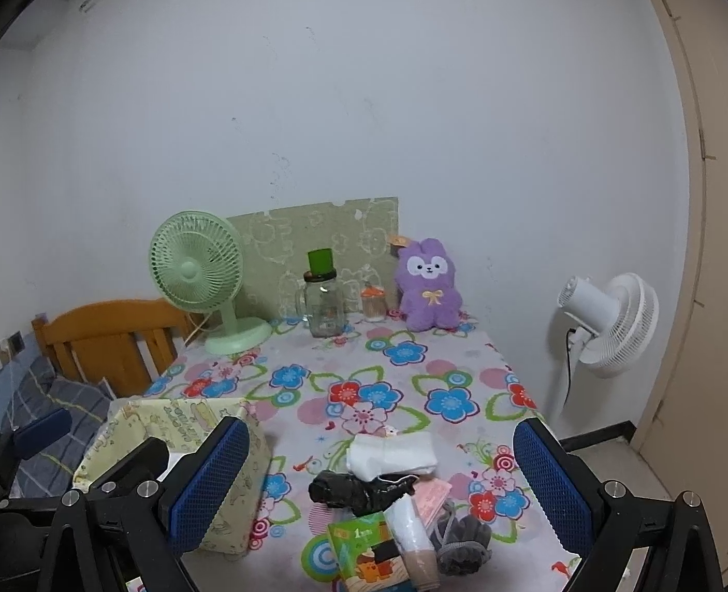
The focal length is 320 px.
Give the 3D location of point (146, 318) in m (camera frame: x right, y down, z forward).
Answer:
(-0.663, 0.051, 0.808)

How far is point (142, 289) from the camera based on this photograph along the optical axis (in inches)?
32.03

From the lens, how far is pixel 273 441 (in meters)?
0.400

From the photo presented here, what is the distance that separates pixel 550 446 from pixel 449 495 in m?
0.271

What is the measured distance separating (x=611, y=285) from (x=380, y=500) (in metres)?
0.812

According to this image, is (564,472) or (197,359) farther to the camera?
(197,359)

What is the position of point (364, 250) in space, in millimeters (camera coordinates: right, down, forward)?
(1, -113, 793)

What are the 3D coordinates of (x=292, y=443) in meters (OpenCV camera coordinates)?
(-0.100, 0.198, 0.394)

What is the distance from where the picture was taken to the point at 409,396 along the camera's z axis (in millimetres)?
472

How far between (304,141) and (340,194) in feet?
0.536

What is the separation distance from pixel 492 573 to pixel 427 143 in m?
0.809

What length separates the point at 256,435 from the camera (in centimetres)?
32.6

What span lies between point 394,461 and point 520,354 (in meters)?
0.746

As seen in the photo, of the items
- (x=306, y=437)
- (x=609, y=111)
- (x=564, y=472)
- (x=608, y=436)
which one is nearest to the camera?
(x=564, y=472)

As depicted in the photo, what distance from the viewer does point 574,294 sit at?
64.3 cm

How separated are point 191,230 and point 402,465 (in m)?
0.547

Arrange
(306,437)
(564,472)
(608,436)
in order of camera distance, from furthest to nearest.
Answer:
1. (608,436)
2. (306,437)
3. (564,472)

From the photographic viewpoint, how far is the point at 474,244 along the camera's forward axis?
0.780 metres

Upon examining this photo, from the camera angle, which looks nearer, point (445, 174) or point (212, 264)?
point (212, 264)

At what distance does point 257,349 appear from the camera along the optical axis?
684mm

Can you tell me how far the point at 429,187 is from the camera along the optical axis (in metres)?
0.739

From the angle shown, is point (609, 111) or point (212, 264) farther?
point (609, 111)

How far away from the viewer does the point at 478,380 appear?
489 mm
